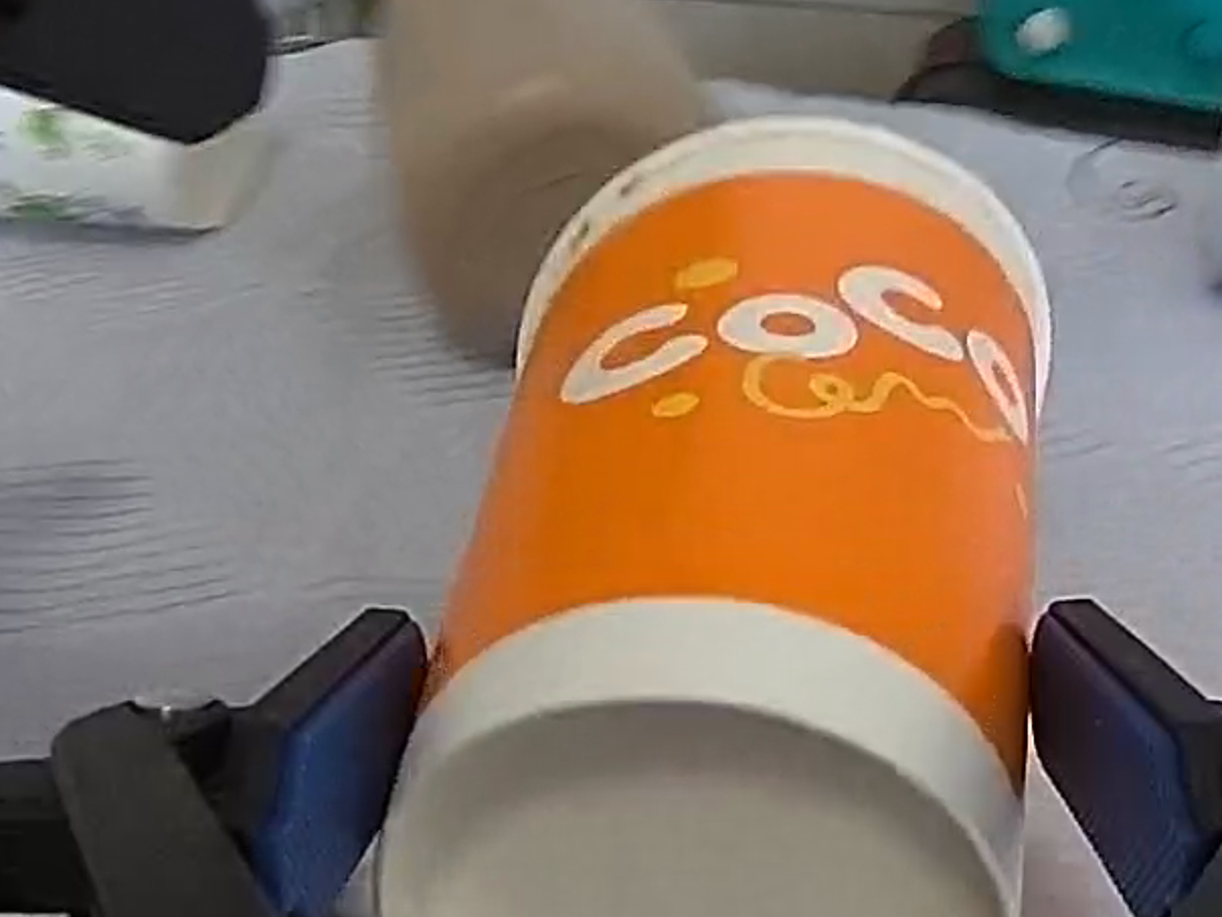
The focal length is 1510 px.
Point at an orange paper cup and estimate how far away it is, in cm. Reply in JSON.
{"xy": [719, 756], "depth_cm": 10.5}
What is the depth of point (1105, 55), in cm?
86.8
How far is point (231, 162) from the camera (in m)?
0.384
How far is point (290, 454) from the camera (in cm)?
29.9
